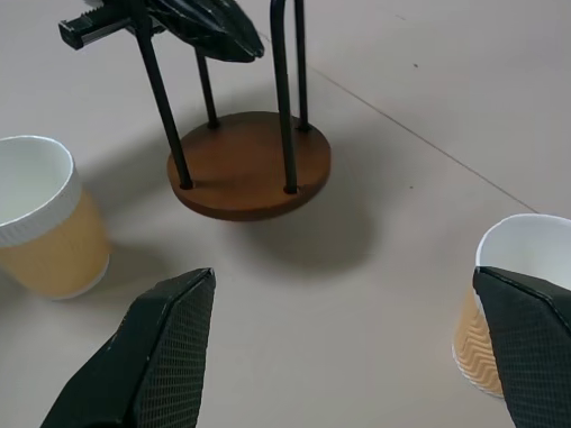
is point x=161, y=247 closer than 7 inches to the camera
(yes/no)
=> No.
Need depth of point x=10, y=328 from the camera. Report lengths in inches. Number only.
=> 11
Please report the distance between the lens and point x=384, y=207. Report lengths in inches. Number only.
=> 13
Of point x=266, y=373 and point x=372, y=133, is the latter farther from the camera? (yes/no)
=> Yes.
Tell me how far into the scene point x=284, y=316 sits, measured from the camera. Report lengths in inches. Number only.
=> 11
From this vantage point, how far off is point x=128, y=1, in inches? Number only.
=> 9
